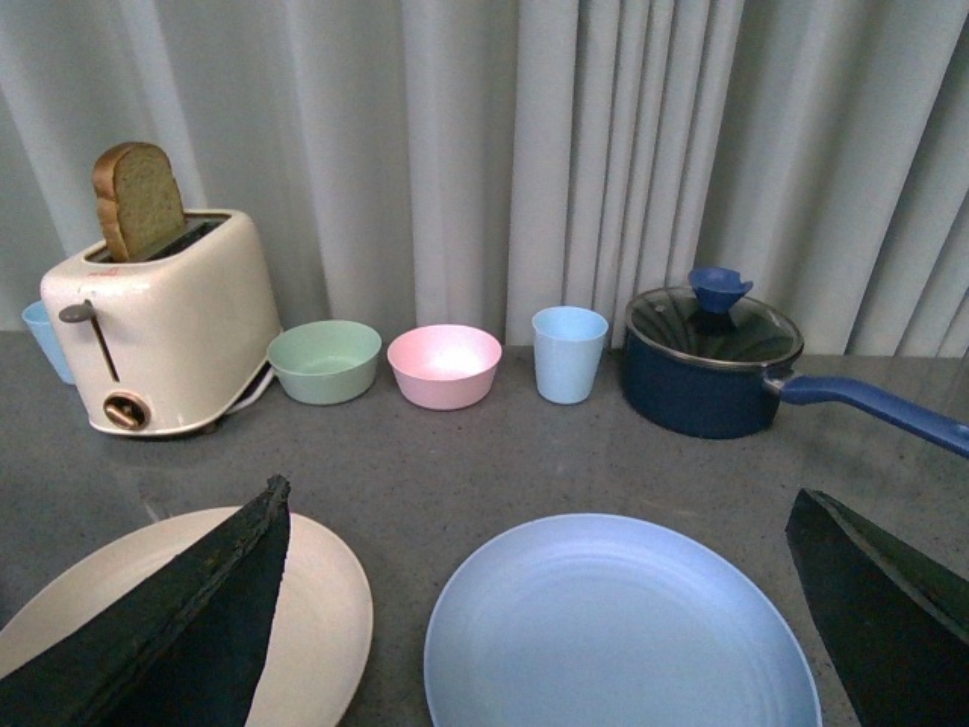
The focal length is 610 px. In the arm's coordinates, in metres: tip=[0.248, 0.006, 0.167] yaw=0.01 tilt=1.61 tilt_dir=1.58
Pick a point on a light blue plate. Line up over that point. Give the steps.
Light blue plate: pixel (580, 620)
Where the gripper would land: below the image
Offset right in the image ≈ 0.049 m
Offset up in the image ≈ 0.196 m
Image right, in the arm's axes = (cos(yaw), sin(yaw)) = (cos(0.01), sin(0.01)) = (1.000, 0.010)
Image up, in the arm's axes = (-sin(yaw), cos(yaw)) = (-0.010, 1.000)
Move = offset right * image right + offset up * image up = 0.049 * (1.000, 0.010) + 0.196 * (-0.010, 1.000) = (0.047, 0.196) m
Target = tip + move = (0.248, 0.006) + (0.047, 0.196) = (0.295, 0.202) m
Distance to move = sqrt(0.047^2 + 0.196^2) = 0.202 m
Lined up before the move (within 0.02 m)? 0.202 >= 0.02, so no
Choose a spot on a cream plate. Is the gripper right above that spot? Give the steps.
Cream plate: pixel (324, 609)
Where the gripper would land: below the image
Offset right in the image ≈ -0.118 m
Offset up in the image ≈ 0.194 m
Image right, in the arm's axes = (cos(yaw), sin(yaw)) = (cos(0.01), sin(0.01)) = (1.000, 0.010)
Image up, in the arm's axes = (-sin(yaw), cos(yaw)) = (-0.010, 1.000)
Move = offset right * image right + offset up * image up = -0.118 * (1.000, 0.010) + 0.194 * (-0.010, 1.000) = (-0.120, 0.193) m
Target = tip + move = (0.248, 0.006) + (-0.120, 0.193) = (0.128, 0.199) m
Distance to move = sqrt((-0.120)^2 + 0.193^2) = 0.227 m
Lined up (within 0.02 m)? 0.227 >= 0.02, so no
